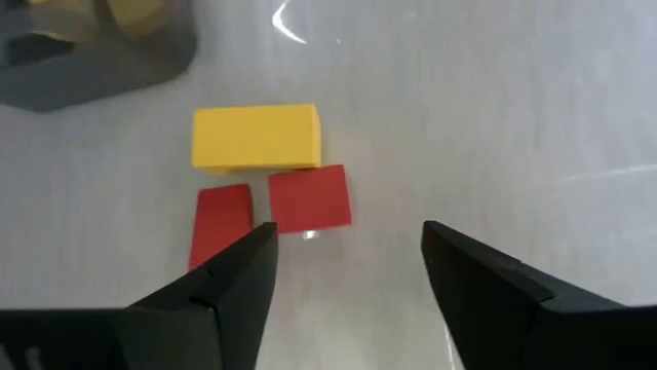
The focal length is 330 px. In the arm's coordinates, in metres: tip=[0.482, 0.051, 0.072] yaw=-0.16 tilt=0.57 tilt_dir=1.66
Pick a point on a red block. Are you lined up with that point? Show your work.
Red block: pixel (309, 194)
Spot straight below the gripper: (367, 241)
Error right in the picture ≈ -0.029 m
Error up in the picture ≈ 0.023 m
Picture right, in the arm's axes = (cos(yaw), sin(yaw)) = (cos(-0.16), sin(-0.16)) = (0.987, -0.159)
Picture up, in the arm's axes = (-sin(yaw), cos(yaw)) = (0.159, 0.987)
Move = error right × picture right + error up × picture up = -0.029 × (0.987, -0.159) + 0.023 × (0.159, 0.987) = (-0.025, 0.027) m
New position = tip + move = (0.482, 0.051) + (-0.025, 0.027) = (0.457, 0.078) m
Length of the move = √((-0.025)² + 0.027²) = 0.037 m
Lined up (within 0.02 m)? 0.037 ≥ 0.02, so no
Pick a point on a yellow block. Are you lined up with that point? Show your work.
Yellow block: pixel (247, 137)
Spot straight below the gripper: (367, 241)
Error right in the picture ≈ -0.057 m
Error up in the picture ≈ 0.051 m
Picture right, in the arm's axes = (cos(yaw), sin(yaw)) = (cos(-0.16), sin(-0.16)) = (0.987, -0.159)
Picture up, in the arm's axes = (-sin(yaw), cos(yaw)) = (0.159, 0.987)
Move = error right × picture right + error up × picture up = -0.057 × (0.987, -0.159) + 0.051 × (0.159, 0.987) = (-0.048, 0.059) m
New position = tip + move = (0.482, 0.051) + (-0.048, 0.059) = (0.434, 0.110) m
Length of the move = √((-0.048)² + 0.059²) = 0.076 m
Lined up (within 0.02 m)? 0.076 ≥ 0.02, so no
